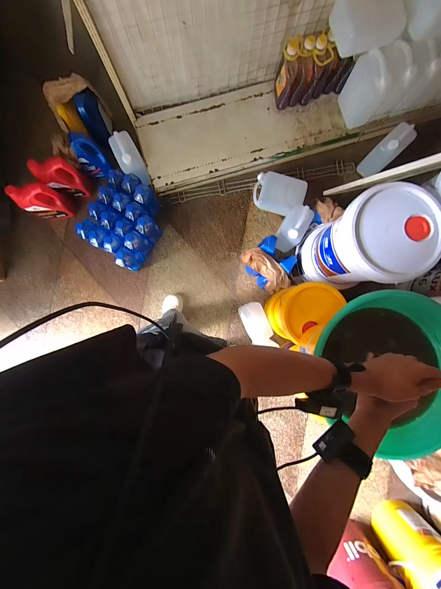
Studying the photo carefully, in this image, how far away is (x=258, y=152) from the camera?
139.3cm

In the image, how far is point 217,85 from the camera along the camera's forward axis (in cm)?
135.5

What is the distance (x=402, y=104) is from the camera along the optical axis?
4.240 feet

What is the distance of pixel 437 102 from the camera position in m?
1.338

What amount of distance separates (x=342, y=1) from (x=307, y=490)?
1.766 meters

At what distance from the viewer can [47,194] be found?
4.426 ft

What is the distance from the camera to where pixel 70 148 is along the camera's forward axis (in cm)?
131.1

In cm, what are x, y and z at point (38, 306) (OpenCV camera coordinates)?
(-112.5, 7.3, 151.3)

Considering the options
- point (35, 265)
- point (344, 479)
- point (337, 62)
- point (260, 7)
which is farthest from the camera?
point (35, 265)

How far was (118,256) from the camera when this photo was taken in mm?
1312

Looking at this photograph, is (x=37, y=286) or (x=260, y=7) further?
(x=37, y=286)

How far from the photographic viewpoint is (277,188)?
1.442 meters

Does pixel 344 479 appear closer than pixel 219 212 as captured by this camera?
Yes

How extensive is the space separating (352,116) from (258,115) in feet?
1.666

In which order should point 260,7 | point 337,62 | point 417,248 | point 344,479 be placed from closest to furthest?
point 344,479 → point 417,248 → point 260,7 → point 337,62

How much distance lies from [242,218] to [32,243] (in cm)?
138.0

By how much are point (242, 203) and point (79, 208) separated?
103.6 cm

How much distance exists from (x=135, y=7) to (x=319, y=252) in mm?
1187

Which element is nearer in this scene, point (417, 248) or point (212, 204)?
point (417, 248)

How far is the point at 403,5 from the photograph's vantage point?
3.504 feet

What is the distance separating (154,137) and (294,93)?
0.800 m

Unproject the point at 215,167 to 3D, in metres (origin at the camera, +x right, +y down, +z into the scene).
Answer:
(-0.031, -0.715, 1.382)

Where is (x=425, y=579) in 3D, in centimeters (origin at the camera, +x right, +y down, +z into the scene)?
(95.5, 132.1, 113.8)
